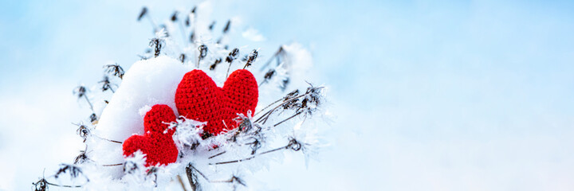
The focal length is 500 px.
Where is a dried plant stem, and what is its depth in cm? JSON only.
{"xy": [252, 157], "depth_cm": 28.4}
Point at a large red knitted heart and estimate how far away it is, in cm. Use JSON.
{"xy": [216, 99], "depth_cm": 26.6}
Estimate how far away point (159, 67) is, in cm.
27.7
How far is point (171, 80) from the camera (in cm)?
27.8
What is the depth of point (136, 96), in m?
0.28
